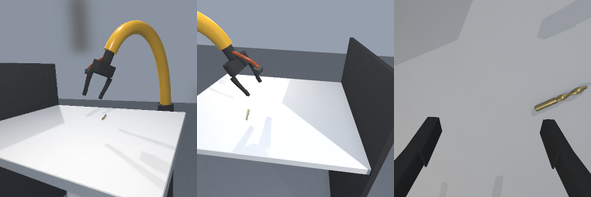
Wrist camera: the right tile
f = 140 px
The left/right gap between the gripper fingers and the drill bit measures 0.099 m to the right.
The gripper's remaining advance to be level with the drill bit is 0.077 m.
